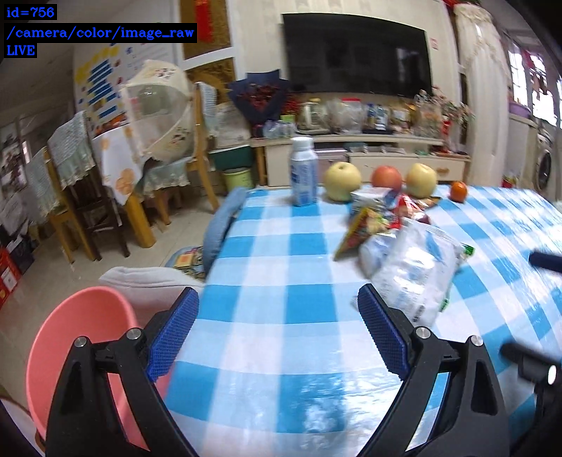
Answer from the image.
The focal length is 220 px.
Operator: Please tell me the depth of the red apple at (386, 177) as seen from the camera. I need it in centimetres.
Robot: 40 cm
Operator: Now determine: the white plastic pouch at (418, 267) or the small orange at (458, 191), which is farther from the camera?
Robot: the small orange
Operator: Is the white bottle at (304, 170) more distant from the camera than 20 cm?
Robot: yes
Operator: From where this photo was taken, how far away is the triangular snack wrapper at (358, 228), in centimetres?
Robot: 26 cm
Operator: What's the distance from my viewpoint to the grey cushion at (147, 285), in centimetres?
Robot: 27 cm
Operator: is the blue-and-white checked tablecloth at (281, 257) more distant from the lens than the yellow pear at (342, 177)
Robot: no
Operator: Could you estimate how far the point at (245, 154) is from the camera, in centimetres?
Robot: 142 cm
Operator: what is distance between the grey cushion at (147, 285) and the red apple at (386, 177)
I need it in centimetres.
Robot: 48 cm
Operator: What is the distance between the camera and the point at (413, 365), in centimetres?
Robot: 5 cm
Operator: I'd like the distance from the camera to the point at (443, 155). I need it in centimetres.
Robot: 123 cm
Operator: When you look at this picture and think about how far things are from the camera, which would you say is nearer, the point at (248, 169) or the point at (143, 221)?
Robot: the point at (143, 221)
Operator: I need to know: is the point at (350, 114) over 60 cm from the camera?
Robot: yes
